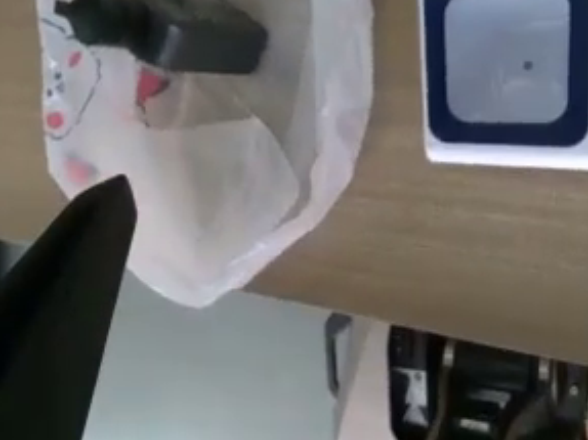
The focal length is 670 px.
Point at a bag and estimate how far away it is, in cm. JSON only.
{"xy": [230, 146], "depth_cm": 50.6}
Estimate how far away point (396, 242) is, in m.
0.45
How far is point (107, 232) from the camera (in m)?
0.11
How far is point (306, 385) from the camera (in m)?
1.46
